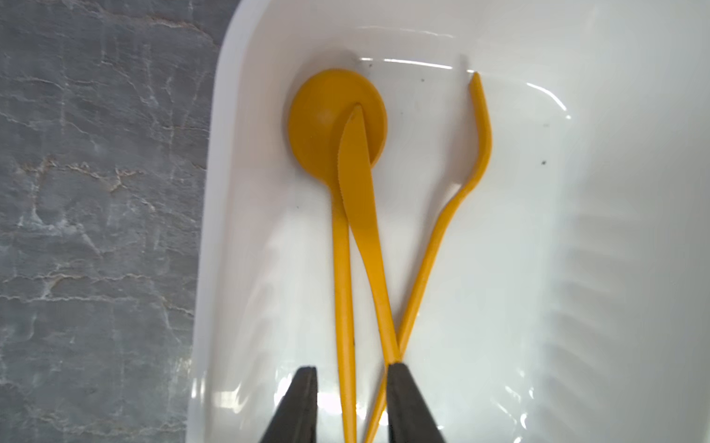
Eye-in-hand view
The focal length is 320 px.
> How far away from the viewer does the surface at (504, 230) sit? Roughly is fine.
15 cm.
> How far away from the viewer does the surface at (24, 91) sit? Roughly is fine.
13 cm.
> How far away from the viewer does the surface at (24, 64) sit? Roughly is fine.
13 cm.
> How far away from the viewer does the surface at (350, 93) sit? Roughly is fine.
13 cm.
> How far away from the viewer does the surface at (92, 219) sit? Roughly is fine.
14 cm.
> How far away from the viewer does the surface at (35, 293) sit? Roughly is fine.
14 cm.
